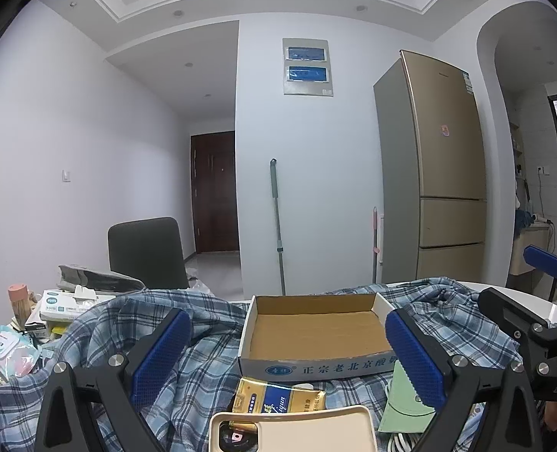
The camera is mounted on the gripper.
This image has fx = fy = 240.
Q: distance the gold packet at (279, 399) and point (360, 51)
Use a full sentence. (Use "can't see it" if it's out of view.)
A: The distance from the gold packet at (279, 399) to point (360, 51) is 1997 mm.
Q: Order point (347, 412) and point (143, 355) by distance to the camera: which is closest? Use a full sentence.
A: In this photo, of point (347, 412) and point (143, 355), the one closer to the camera is point (143, 355).
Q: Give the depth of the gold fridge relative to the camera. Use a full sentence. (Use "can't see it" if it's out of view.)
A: Along the camera's viewing axis, the gold fridge is 954 mm out.
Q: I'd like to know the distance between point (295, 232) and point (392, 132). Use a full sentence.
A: The actual distance between point (295, 232) and point (392, 132) is close to 875 mm.
